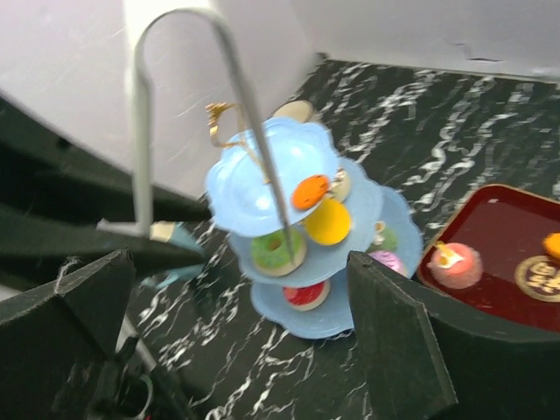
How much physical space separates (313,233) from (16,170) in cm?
32.1

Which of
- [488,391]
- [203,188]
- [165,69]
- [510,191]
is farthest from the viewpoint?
[203,188]

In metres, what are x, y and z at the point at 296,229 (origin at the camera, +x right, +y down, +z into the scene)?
(0.019, 0.024, 0.469)

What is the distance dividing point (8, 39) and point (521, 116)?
0.78 metres

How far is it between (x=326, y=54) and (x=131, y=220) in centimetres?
83.0

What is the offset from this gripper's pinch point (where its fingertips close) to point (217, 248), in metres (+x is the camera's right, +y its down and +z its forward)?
(-0.100, 0.053, 0.552)

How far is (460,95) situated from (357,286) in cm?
62.2

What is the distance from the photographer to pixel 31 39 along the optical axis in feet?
1.87

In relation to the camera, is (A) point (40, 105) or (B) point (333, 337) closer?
(B) point (333, 337)

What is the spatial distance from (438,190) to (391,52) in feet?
1.20

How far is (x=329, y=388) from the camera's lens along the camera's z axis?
0.47 m

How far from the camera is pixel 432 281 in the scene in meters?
0.48

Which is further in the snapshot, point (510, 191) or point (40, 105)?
point (40, 105)

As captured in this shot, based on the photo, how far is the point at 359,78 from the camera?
804mm

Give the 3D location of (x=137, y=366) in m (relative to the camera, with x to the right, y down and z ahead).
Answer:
(-0.222, 0.243, 0.572)

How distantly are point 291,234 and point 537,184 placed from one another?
327mm

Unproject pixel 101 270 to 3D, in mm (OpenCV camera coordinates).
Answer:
(-56, 19, 116)

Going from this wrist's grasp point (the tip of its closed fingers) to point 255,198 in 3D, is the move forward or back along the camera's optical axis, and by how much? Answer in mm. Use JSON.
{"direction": "forward", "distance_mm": 273}

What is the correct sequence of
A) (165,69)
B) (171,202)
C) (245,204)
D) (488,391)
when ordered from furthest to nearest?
(165,69) > (245,204) > (171,202) > (488,391)

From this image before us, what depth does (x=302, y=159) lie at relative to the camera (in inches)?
16.64

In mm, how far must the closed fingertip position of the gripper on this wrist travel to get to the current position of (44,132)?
111

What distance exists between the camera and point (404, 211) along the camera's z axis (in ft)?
1.78

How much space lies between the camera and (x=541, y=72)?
23.76 inches

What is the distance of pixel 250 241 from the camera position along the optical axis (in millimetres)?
484

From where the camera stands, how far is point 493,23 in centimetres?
61.0

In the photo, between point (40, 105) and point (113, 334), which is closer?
point (113, 334)

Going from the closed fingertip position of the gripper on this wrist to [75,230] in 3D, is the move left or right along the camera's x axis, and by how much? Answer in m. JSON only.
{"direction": "left", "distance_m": 0.075}
